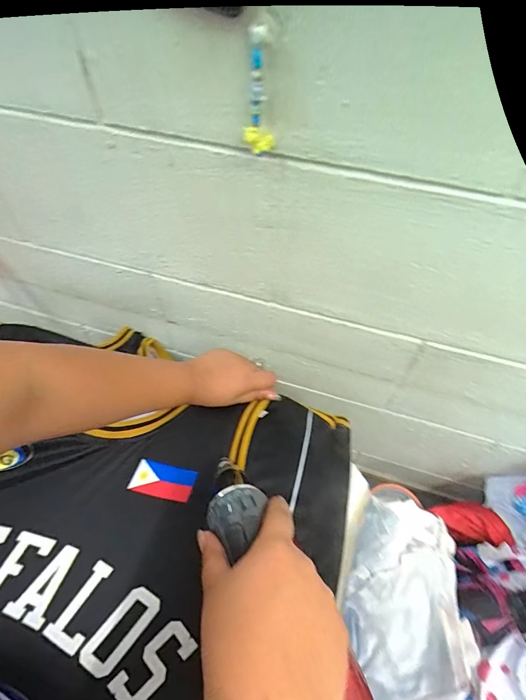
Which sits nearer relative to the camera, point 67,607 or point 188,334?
point 67,607

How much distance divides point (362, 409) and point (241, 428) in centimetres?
30.4

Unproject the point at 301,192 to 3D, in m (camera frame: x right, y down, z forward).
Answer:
(0.040, -0.162, 0.388)

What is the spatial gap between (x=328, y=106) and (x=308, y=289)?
0.700ft

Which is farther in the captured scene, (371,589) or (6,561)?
(371,589)

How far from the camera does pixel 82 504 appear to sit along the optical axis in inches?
16.19

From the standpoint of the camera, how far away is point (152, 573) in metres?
0.374

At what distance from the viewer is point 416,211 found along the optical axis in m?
0.370

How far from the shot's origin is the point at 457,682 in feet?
1.238

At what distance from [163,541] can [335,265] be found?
0.358 m

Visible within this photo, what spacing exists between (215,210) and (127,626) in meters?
0.449

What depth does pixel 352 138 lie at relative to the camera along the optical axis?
1.112 ft

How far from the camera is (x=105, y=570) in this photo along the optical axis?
377 millimetres

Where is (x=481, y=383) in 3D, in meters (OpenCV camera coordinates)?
(0.314, 0.048, 0.542)

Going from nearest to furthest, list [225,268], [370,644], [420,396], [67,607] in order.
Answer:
1. [67,607]
2. [370,644]
3. [225,268]
4. [420,396]

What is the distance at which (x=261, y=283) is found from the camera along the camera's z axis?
51.6 centimetres

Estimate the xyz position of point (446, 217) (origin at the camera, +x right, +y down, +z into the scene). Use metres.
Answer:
(0.177, -0.128, 0.365)

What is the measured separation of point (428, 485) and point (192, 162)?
79.6cm

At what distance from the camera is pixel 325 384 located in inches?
26.23

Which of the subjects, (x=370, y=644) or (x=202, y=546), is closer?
(x=202, y=546)

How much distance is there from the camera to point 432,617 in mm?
410

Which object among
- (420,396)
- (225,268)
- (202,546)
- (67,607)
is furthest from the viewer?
(420,396)

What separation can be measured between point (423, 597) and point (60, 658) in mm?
370
